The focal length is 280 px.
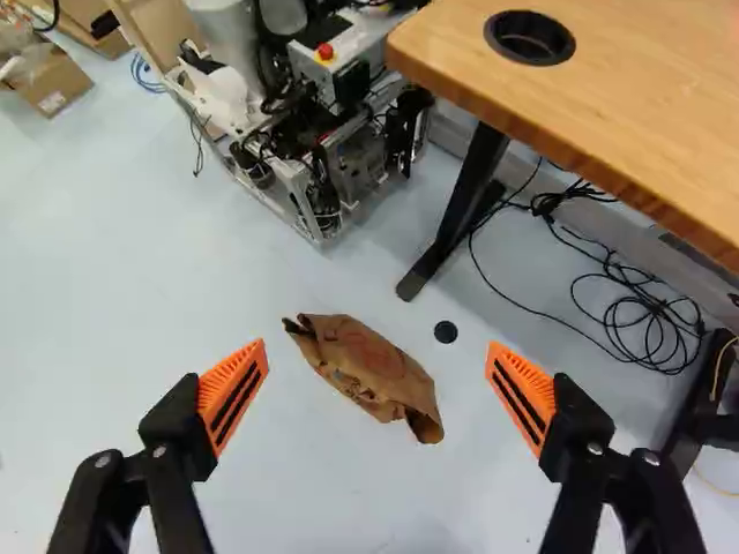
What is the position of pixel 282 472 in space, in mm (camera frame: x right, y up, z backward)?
(-259, -496, -738)

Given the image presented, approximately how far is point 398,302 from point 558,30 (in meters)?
0.712

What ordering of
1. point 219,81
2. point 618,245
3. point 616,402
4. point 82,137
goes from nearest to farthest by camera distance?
1. point 219,81
2. point 616,402
3. point 618,245
4. point 82,137

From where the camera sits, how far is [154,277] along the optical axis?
920 millimetres

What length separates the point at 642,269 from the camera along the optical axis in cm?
93.0

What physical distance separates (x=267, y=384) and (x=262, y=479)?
0.241 meters

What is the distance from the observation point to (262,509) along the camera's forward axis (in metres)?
0.710

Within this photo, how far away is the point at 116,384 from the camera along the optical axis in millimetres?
809

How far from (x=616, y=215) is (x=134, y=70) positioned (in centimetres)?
210.5

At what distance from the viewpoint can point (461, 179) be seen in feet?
1.943

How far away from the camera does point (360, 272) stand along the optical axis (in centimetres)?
93.1

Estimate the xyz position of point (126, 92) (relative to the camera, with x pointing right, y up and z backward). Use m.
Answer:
(-1.145, 0.887, -1.210)

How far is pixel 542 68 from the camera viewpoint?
0.834 feet

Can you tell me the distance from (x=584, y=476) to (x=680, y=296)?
124.4cm

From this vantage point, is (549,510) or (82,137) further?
(82,137)

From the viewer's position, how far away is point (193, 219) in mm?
992

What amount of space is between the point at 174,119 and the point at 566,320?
1.704 metres

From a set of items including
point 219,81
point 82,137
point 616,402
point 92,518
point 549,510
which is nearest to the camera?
point 92,518

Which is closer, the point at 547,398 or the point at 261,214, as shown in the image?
the point at 547,398

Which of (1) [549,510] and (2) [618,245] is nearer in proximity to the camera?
(1) [549,510]

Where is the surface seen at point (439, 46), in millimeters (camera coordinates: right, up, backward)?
(59, 235, -265)

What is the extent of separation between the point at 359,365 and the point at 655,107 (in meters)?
0.541

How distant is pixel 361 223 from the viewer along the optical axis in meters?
0.994
